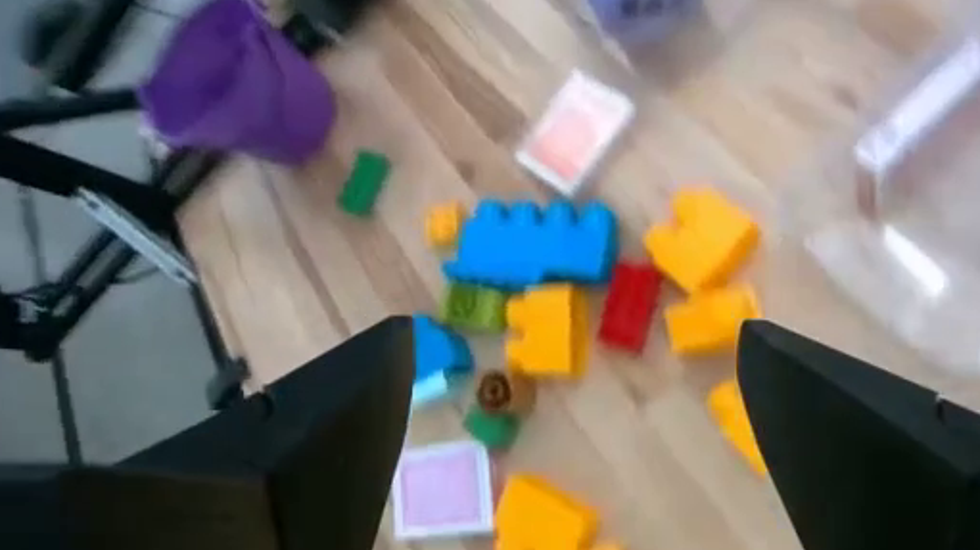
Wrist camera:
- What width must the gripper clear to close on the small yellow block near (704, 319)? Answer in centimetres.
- I'd say 4.0 centimetres.
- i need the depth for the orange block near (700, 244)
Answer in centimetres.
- The camera is 42.9 centimetres from the orange block near (700, 244).
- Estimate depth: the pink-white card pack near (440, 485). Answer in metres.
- Approximately 0.484 metres.
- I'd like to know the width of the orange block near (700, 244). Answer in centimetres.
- I'd put it at 5.4 centimetres.
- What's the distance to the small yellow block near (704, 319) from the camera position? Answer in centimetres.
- Approximately 41.3 centimetres.
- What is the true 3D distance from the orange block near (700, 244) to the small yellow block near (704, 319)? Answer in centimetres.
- It's about 5.2 centimetres.
